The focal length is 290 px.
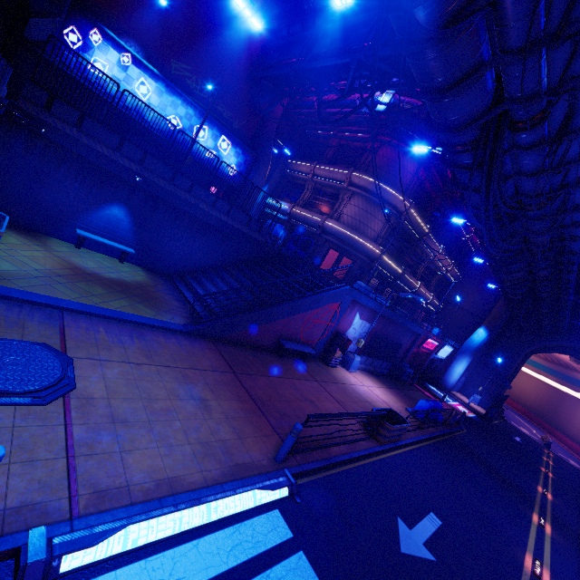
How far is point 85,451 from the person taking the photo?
490 centimetres

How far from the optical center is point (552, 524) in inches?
526

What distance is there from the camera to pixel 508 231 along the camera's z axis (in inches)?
553

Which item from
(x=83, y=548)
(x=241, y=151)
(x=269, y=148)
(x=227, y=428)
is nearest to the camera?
(x=83, y=548)

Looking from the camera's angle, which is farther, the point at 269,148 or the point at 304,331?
the point at 269,148

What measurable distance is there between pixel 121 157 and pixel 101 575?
1408cm

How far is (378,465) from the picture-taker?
998 centimetres

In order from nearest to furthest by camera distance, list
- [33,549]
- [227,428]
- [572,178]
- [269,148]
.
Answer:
[33,549] → [227,428] → [572,178] → [269,148]

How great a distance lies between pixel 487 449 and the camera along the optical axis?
63.2ft

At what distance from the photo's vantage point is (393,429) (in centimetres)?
1116

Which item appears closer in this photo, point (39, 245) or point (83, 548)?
point (83, 548)

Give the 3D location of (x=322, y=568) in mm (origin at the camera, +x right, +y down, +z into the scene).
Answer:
(602, 5214, 5426)

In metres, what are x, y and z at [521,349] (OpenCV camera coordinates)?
(27.47, 7.04, 34.41)

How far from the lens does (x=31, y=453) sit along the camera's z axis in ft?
14.5

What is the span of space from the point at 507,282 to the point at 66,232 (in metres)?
26.1

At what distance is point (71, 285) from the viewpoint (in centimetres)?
958

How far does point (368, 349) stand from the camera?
20.2m

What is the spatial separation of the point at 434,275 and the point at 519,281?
1699 centimetres

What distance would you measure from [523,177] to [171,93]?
765 inches

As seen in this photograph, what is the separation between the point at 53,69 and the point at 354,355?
76.2 ft

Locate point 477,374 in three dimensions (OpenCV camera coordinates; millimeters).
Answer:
(23332, 10564, 36156)

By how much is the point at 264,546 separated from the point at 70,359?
222 inches

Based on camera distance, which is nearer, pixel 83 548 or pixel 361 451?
pixel 83 548
